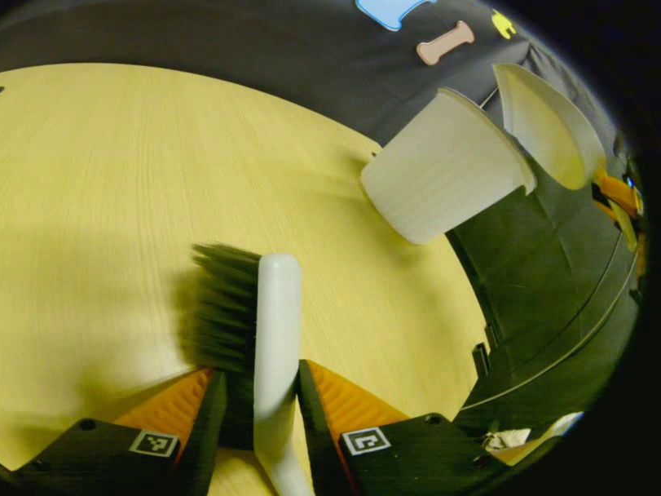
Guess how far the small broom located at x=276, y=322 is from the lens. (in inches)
The camera is 4.3 inches from the small broom located at x=276, y=322.

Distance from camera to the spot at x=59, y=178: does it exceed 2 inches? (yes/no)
Yes.

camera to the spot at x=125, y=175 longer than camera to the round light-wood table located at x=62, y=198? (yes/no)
Yes.

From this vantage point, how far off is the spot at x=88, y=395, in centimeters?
6.0 centimeters, roughly.

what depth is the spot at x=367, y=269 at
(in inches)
Close to 10.2 inches.

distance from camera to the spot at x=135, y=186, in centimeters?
It's 13.2 centimeters away.

